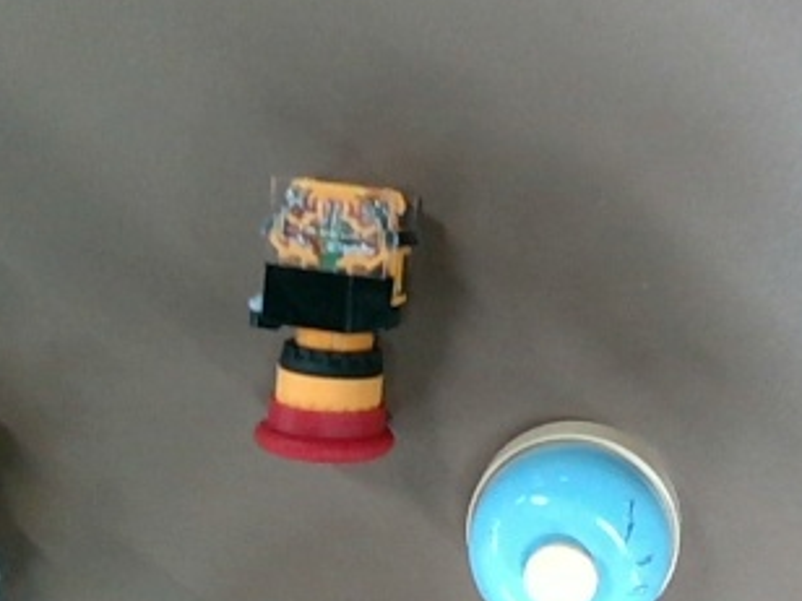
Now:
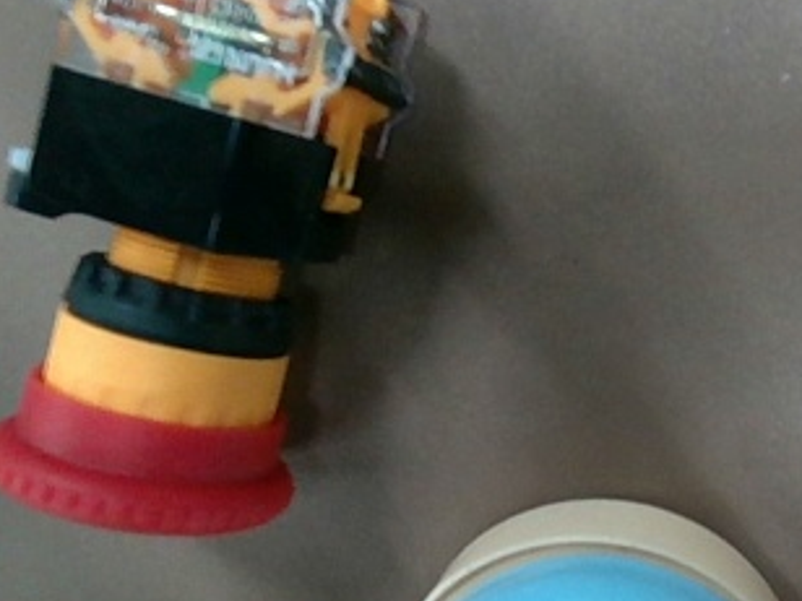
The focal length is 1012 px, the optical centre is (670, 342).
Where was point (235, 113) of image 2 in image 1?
[349, 272]
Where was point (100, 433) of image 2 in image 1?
[306, 420]
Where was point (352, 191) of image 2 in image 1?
[401, 292]
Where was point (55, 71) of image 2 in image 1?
[267, 266]
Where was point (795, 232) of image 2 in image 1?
[617, 278]
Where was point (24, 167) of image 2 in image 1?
[258, 309]
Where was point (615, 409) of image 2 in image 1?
[544, 376]
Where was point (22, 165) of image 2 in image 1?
[257, 308]
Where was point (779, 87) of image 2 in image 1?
[598, 209]
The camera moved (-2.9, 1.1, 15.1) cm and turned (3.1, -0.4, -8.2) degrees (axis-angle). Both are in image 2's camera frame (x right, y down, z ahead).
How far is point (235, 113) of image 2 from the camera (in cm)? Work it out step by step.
In image 1: (349, 272)
Lens distortion: small
With the camera's turn undone = (349, 272) rotated by (-3.1, 0.4, 8.2) degrees = (367, 282)
Parallax in y = 282 - 113 = 169 px
Pixels from centre = 282 - 342 = -60 px
Depth = (focal length × move down - pixels from centre × move ahead) / parallax = (1012 × 1.1 - (-60) × 15.1) / 169 = (1113.2 - (-906)) / 169 = 2019.2 / 169 = 11.9 cm
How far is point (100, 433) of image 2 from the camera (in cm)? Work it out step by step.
In image 1: (306, 420)
Lens distortion: small
With the camera's turn undone = (306, 420) rotated by (-3.1, 0.4, 8.2) degrees = (301, 422)
Parallax in x = 301 - 100 = 201 px
Pixels from centre = 301 - 670 = -369 px
Depth = (focal length × move right - pixels from centre × move ahead) / parallax = (1012 × (-2.9) - (-369) × 15.1) / 201 = (-2934.8 - (-5571.9)) / 201 = 2637.1 / 201 = 13.1 cm
